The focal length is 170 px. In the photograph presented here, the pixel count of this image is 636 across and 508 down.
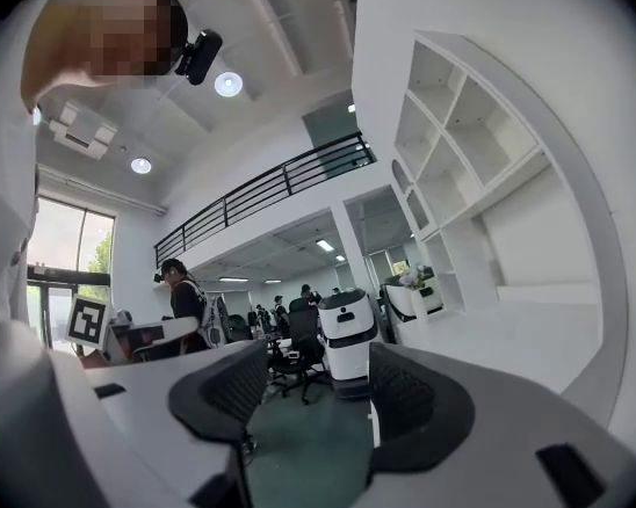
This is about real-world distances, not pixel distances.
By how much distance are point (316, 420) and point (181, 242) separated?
4.693m

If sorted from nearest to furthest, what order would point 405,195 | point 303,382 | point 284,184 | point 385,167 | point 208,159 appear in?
point 405,195 → point 303,382 → point 385,167 → point 284,184 → point 208,159

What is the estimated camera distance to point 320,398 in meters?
1.556

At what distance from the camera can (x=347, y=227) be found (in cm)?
251.5

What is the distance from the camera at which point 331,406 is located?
53.66 inches

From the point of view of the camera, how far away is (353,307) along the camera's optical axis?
5.241ft

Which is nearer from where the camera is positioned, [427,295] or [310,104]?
[427,295]

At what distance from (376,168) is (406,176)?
1.671 metres

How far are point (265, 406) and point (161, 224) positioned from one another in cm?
561.8

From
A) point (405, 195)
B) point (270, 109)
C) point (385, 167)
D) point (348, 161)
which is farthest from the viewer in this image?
point (270, 109)

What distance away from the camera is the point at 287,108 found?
11.168 ft

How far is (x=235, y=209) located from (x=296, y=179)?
1.423 meters

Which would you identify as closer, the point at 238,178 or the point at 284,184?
the point at 284,184

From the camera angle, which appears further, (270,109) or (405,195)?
(270,109)

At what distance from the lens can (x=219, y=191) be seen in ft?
12.112

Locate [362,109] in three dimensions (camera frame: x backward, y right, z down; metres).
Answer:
(-2.043, 0.628, -2.046)

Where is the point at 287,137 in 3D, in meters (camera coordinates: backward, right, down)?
(-3.425, -0.670, -2.561)

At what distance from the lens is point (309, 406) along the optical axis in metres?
1.454

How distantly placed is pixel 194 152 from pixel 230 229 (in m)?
3.351

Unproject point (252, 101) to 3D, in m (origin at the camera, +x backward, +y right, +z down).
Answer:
(-3.543, -1.677, -3.941)

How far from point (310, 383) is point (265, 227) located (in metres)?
2.401

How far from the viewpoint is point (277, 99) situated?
3461 millimetres

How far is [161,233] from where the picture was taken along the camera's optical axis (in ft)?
13.782
